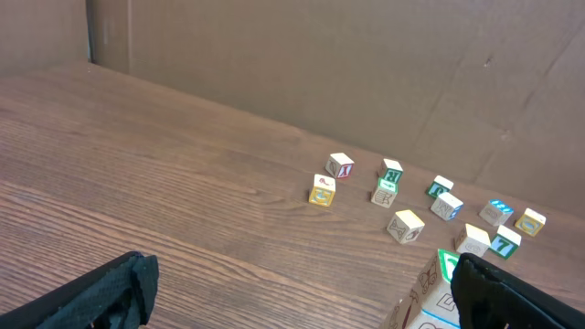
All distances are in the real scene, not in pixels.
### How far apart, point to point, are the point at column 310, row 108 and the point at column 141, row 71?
About 394 millimeters.

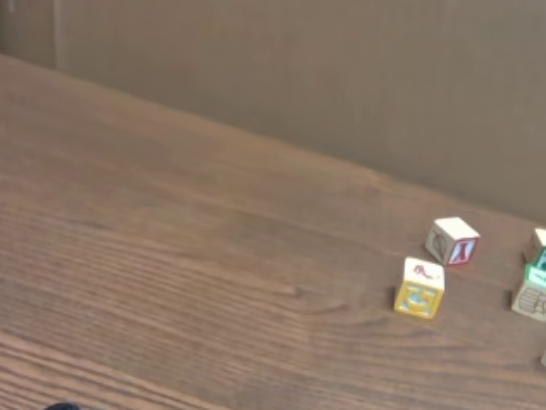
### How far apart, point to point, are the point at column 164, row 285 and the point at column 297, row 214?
About 155 millimeters.

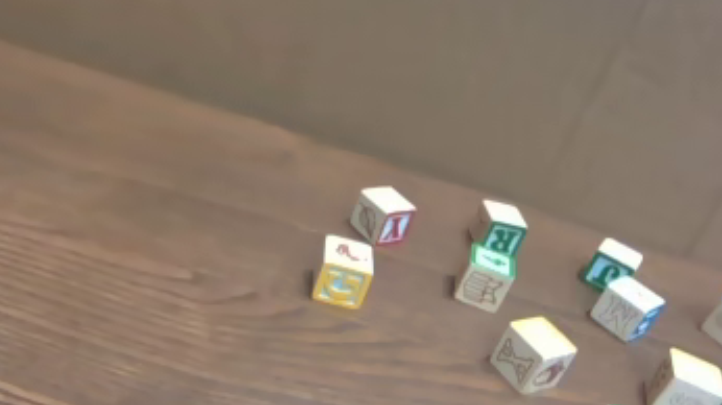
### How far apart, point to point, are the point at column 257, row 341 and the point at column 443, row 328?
About 127 millimeters.

